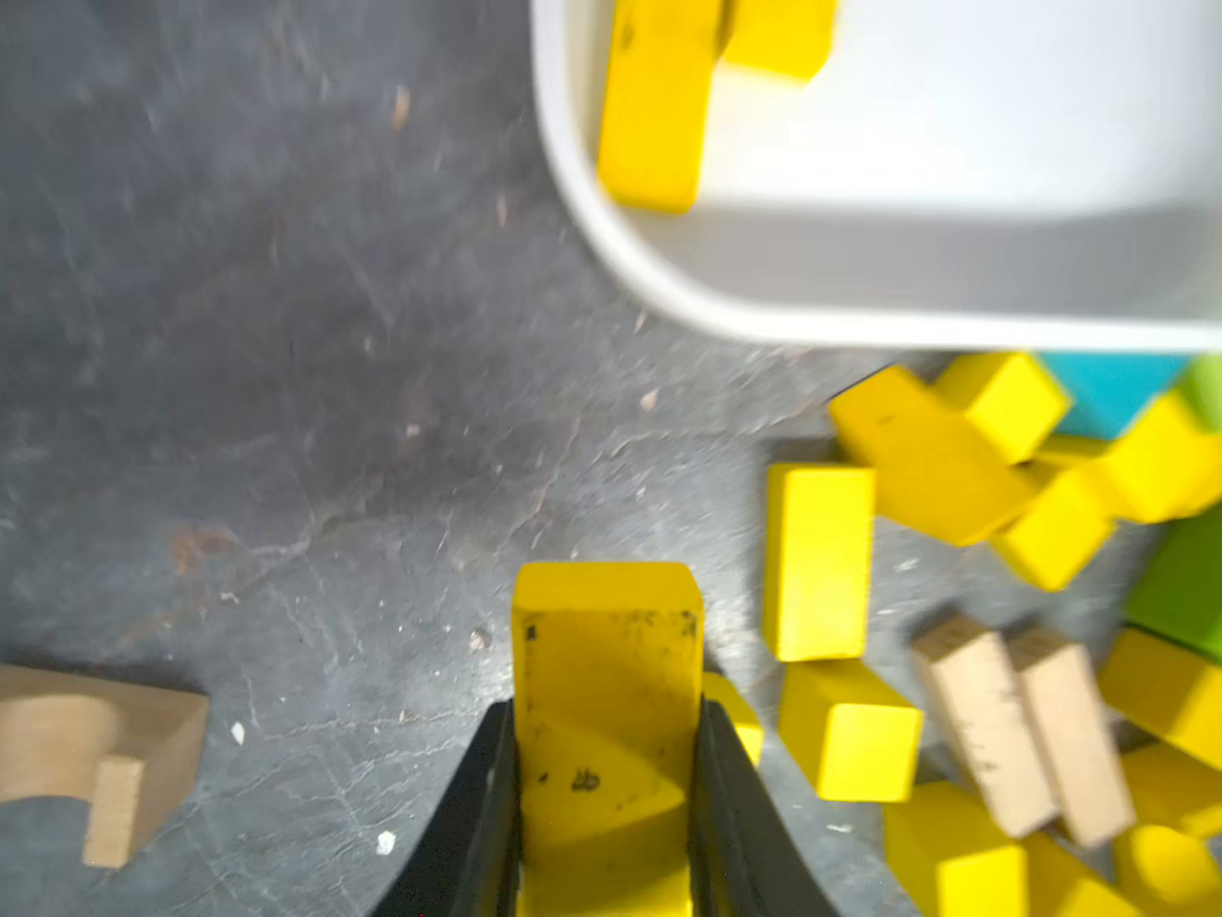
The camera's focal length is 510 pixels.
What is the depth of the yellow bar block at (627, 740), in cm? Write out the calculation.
True size ≈ 2.8 cm
Edges: (517, 740), (693, 740)
Apparent size = 693 - 517 = 176 px
Distance from the camera = focal length × true size / apparent size = 510 × 2.8 / 176 = 8.1 cm
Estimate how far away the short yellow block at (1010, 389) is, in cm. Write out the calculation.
True size ≈ 2.7 cm
Edges: (975, 425), (1038, 362)
Apparent size = √((1038 - 975)² + (425 - 362)²) = 89 px
Distance from the camera = focal length × true size / apparent size = 510 × 2.7 / 89 = 15.5 cm
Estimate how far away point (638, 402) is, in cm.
16.9
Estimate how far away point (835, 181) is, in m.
0.166
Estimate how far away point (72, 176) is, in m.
0.144
